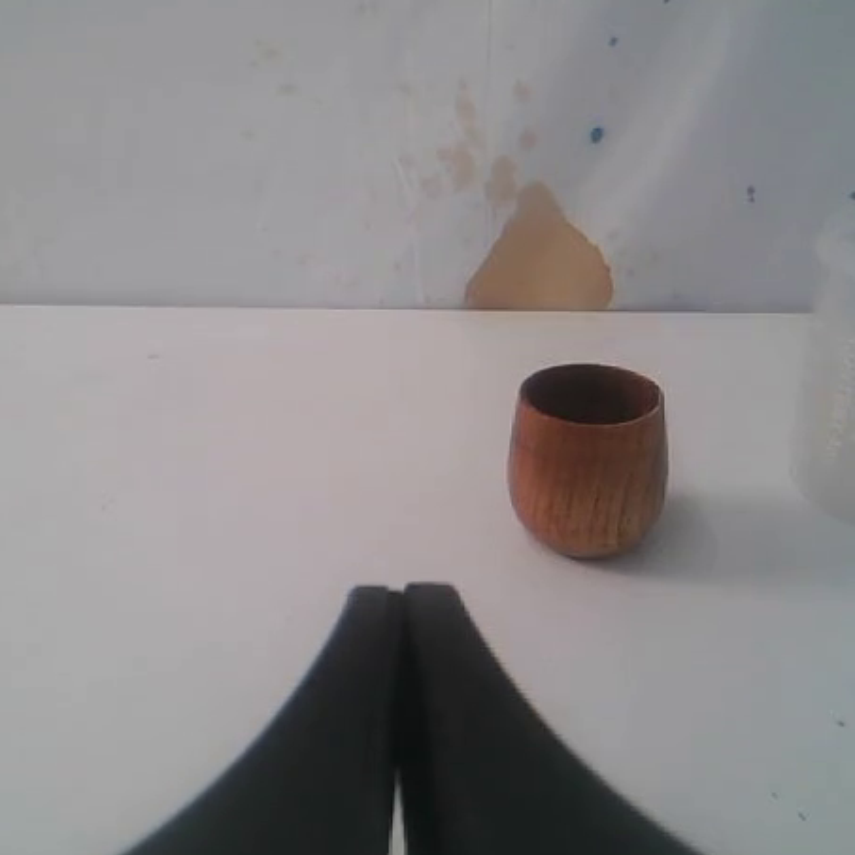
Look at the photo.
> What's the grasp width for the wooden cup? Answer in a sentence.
The physical width of the wooden cup comes out to 0.072m.
